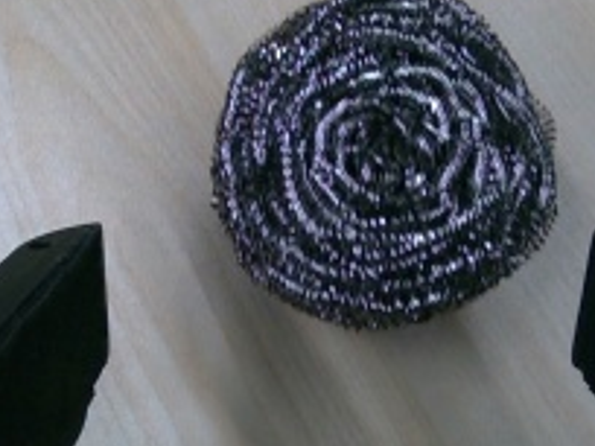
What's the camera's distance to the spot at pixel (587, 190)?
Around 5 inches
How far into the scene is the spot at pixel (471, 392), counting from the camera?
Around 5 inches
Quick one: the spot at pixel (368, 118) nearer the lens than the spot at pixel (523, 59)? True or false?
True
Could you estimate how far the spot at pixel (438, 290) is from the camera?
Around 4 inches
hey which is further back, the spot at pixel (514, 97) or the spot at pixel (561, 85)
The spot at pixel (561, 85)
